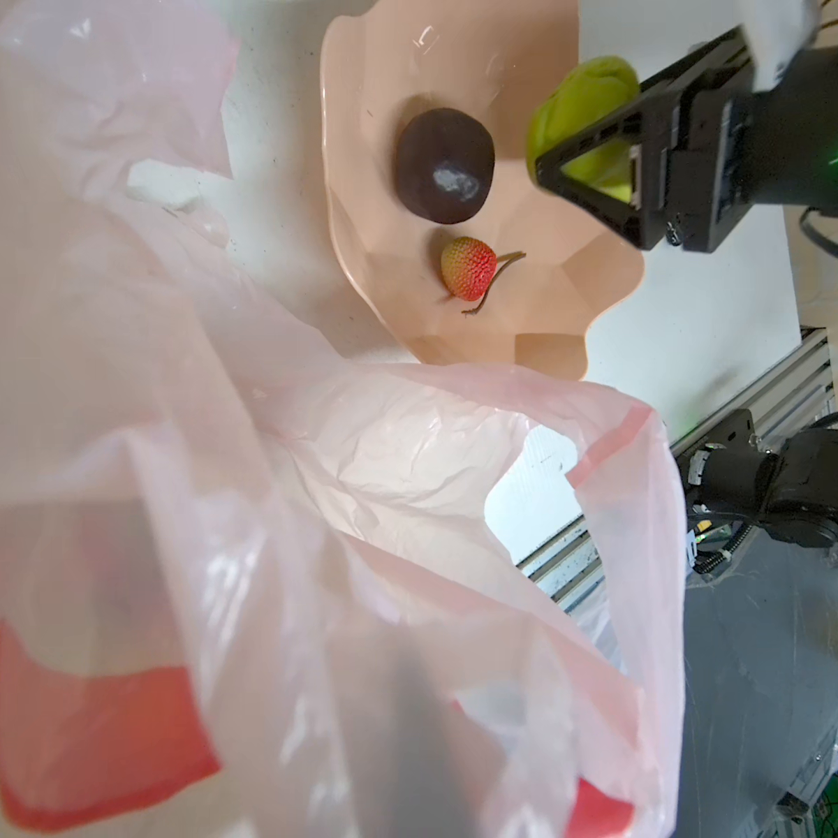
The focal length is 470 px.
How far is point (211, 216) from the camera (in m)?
0.266
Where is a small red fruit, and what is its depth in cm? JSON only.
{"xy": [470, 260], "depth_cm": 32.8}
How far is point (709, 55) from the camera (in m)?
0.217
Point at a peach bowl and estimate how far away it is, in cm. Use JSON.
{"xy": [479, 56], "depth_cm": 31.5}
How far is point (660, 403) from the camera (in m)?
0.462
